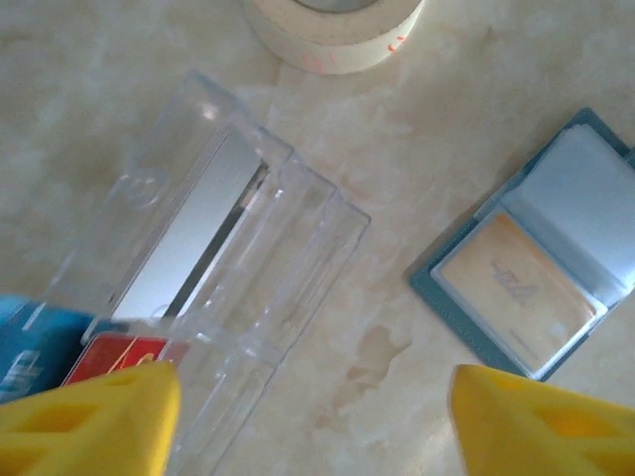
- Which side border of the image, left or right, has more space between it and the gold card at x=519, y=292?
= left
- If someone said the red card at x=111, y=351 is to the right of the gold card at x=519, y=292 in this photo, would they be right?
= no
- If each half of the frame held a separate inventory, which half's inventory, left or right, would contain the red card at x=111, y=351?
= left
